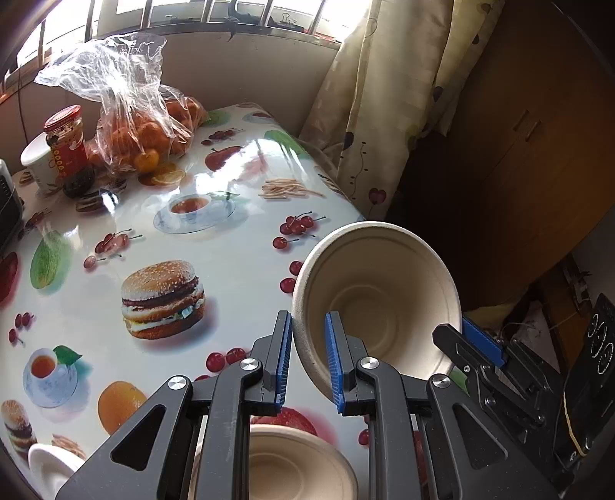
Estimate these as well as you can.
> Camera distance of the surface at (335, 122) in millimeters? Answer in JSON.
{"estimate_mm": 584}
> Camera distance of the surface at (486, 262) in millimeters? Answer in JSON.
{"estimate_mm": 690}
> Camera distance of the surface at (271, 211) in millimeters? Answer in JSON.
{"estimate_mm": 311}
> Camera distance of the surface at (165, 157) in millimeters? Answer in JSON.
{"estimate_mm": 289}
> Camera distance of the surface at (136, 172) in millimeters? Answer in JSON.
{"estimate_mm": 282}
